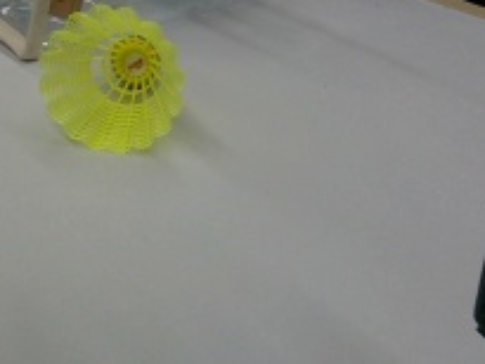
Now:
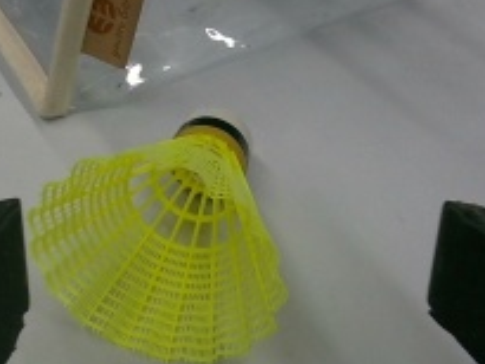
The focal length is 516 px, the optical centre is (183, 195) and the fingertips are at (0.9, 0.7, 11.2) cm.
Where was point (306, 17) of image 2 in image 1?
[190, 8]
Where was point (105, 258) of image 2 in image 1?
[80, 106]
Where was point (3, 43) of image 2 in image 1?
out of view
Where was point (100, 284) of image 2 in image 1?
[79, 119]
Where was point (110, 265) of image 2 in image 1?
[83, 110]
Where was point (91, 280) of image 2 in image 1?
[74, 115]
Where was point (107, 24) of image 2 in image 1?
out of view
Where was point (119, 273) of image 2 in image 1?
[89, 115]
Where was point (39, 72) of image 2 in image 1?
[17, 35]
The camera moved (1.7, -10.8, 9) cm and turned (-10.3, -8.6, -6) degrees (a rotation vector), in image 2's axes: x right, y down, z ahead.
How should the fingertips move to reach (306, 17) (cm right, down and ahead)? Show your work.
Match in image 1: (190, 8)
Lens distortion: small
Without the rotation = (190, 8) rotated by (10.3, 8.6, 6) degrees = (299, -104)
Shift in y = -104 − 17 = -121 px
Pixels from centre = -104 − 195 = -299 px
Depth = (focal length × move down − pixels from centre × move ahead) / shift = (516 × (-10.8) − (-299) × 9) / (-121) = (-5572.8 − (-2691)) / (-121) = -2881.8 / (-121) = 23.8 cm
Right of the camera = (x − centre x) × depth / focal length = (306 − 183) × 23.8 / 516 = 5.7 cm
Down from the camera = (y − centre y) × depth / focal length = (17 − 195) × 23.8 / 516 = -8.2 cm
Offset = (right, down, depth) − fingertips = (5.7, -8.2, 23.8) − (0.9, 0.7, 11.2) = (4.8, -8.9, 12.6) cm
Would closing now pinch that exact spot? no
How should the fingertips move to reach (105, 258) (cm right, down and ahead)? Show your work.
Match in image 1: (80, 106)
Lens distortion: small
Without the rotation = (80, 106) rotated by (10.3, 8.6, 6) degrees = (171, 2)
Shift in y = 2 − 258 = -256 px
Pixels from centre = 2 − 195 = -193 px
Depth = (focal length × move down − pixels from centre × move ahead) / shift = (516 × (-10.8) − (-193) × 9) / (-256) = (-5572.8 − (-1737)) / (-256) = -3835.8 / (-256) = 15.0 cm
Right of the camera = (x − centre x) × depth / focal length = (105 − 183) × 15.0 / 516 = -2.3 cm
Down from the camera = (y − centre y) × depth / focal length = (258 − 195) × 15.0 / 516 = 1.8 cm
Offset = (right, down, depth) − fingertips = (-2.3, 1.8, 15.0) − (0.9, 0.7, 11.2) = (-3.2, 1.1, 3.8) cm
Would closing now pinch that exact spot? no
